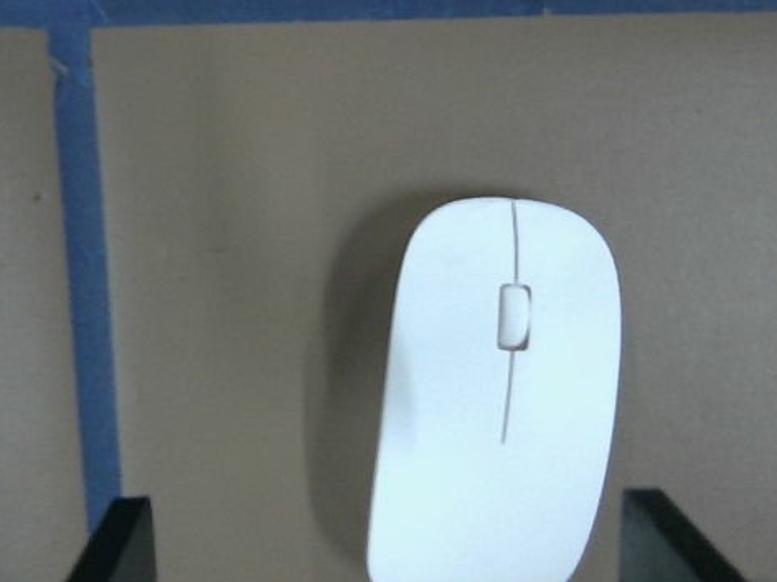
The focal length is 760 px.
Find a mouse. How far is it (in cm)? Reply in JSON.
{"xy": [507, 315], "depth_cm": 18.1}
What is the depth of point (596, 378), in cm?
18.3
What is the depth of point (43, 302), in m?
0.192
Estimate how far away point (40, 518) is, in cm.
20.3
